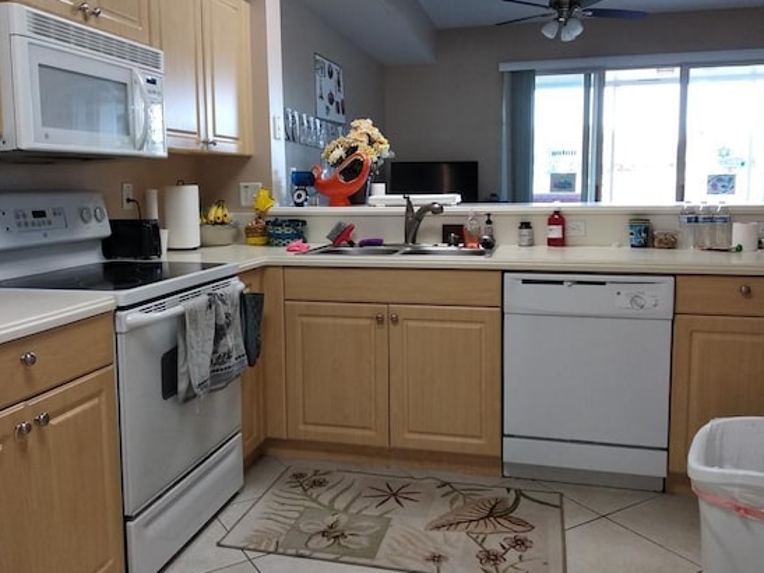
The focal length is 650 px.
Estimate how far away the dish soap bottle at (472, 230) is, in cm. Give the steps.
Endpoints: (472, 212), (472, 248)
Real size ≈ 15.4 cm
Size in the image = 248 - 212 = 36 px
Distance from the camera = focal length * real size / size in the image = 650 * 15.4 / 36 = 278.1 cm
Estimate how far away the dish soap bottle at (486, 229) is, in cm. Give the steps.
Endpoints: (490, 213), (486, 249)
Real size ≈ 15.6 cm
Size in the image = sqrt((490 - 486)^2 + (249 - 213)^2) = 36 px
Distance from the camera = focal length * real size / size in the image = 650 * 15.6 / 36 = 281.7 cm
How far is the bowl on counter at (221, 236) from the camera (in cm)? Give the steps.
Endpoints: (200, 235), (238, 235)
Real size ≈ 17.4 cm
Size in the image = 238 - 200 = 38 px
Distance from the camera = focal length * real size / size in the image = 650 * 17.4 / 38 = 297.6 cm
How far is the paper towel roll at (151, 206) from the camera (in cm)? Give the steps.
Endpoints: (151, 188), (152, 219)
Real size ≈ 12.8 cm
Size in the image = sqrt((152 - 151)^2 + (219 - 188)^2) = 31 px
Distance from the camera = focal length * real size / size in the image = 650 * 12.8 / 31 = 268.4 cm
